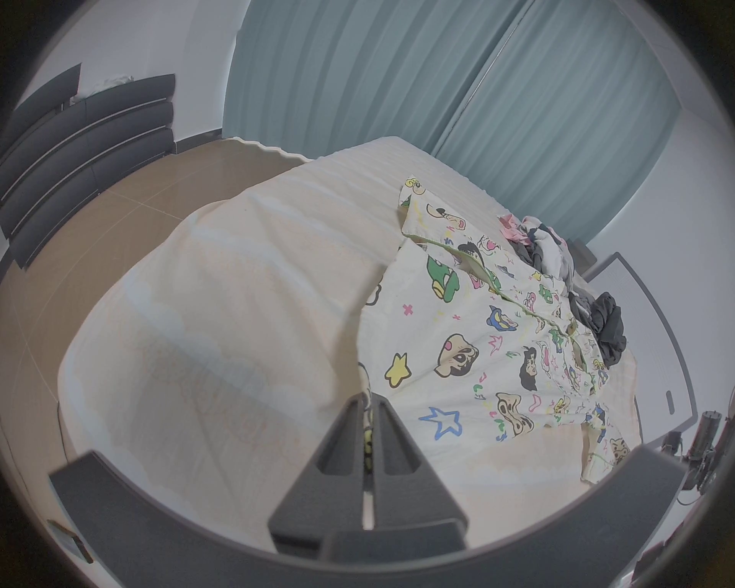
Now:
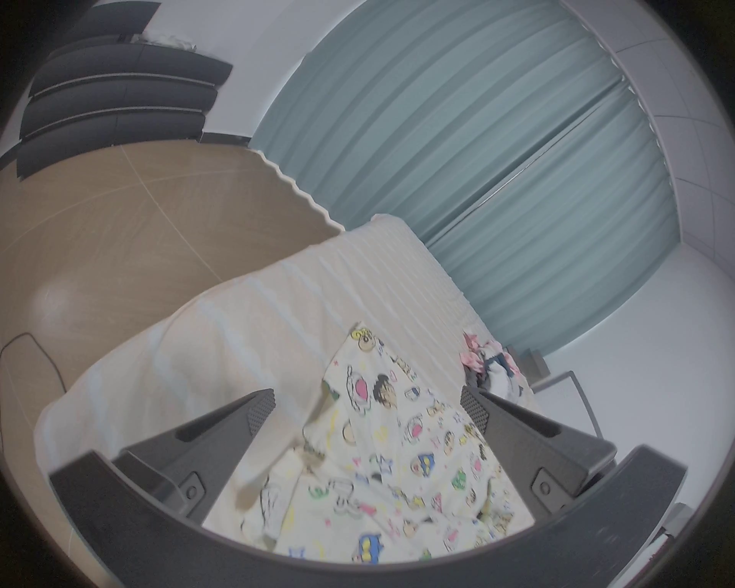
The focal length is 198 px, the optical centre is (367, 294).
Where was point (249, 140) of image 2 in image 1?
[221, 131]
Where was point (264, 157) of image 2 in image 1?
[242, 139]
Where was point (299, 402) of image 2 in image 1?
[351, 239]
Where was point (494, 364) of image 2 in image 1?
[538, 231]
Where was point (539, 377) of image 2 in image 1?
[588, 266]
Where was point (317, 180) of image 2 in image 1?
[301, 136]
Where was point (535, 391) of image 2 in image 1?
[587, 279]
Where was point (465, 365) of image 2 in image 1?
[510, 240]
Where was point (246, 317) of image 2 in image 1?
[276, 191]
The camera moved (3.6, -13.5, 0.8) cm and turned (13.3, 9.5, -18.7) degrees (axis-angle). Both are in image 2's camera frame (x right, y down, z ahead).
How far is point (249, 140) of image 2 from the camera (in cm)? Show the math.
In image 1: (221, 131)
Lens distortion: too large to triangulate
Estimated depth ≈ 126.3 cm
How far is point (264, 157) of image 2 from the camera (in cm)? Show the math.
In image 1: (242, 139)
Lens distortion: too large to triangulate
Estimated depth ≈ 134.6 cm
